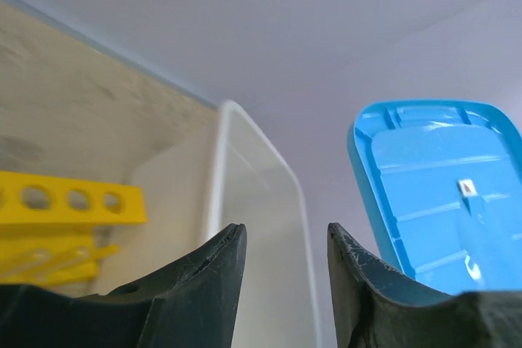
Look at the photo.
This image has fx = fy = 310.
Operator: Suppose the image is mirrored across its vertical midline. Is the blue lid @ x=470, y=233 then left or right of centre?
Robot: Left
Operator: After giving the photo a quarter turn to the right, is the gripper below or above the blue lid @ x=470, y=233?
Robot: Above
